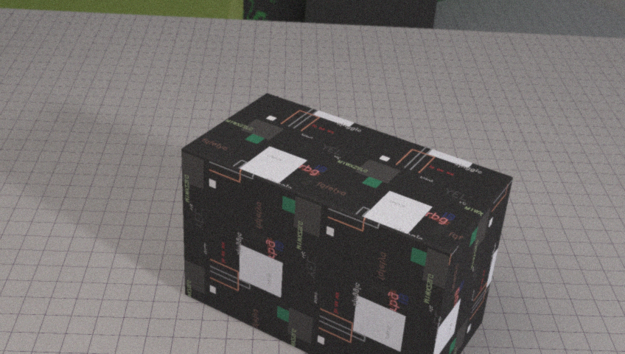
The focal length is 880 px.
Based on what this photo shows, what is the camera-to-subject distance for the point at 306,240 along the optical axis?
0.360m

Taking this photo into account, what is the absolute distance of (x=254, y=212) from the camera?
0.369m

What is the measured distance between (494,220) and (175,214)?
0.185 m

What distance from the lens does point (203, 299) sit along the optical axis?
1.356ft

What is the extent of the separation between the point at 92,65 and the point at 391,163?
0.320 meters

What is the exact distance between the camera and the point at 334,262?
357 mm

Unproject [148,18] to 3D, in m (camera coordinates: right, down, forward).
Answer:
(-0.130, -0.125, 0.697)

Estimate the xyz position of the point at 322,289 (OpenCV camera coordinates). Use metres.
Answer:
(0.004, 0.047, 0.368)

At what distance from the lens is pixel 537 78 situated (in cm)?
64.6

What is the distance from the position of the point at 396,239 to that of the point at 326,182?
0.135ft

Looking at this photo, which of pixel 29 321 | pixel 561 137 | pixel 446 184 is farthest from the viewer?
pixel 561 137

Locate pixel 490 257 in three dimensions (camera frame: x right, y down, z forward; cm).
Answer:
(7.8, 3.5, 38.5)

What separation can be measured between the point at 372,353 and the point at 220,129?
11.7 centimetres

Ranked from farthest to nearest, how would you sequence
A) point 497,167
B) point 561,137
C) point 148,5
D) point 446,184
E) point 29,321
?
point 148,5
point 561,137
point 497,167
point 29,321
point 446,184

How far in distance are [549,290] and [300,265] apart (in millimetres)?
143

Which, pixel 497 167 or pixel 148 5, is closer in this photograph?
pixel 497 167

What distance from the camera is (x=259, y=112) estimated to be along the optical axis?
405 millimetres

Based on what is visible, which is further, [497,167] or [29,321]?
[497,167]

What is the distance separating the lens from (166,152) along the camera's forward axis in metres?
0.529

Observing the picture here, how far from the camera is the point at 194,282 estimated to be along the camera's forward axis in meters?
0.411

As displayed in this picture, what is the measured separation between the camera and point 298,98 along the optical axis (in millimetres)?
597

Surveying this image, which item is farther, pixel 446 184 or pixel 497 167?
pixel 497 167

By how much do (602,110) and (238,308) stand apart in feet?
1.081
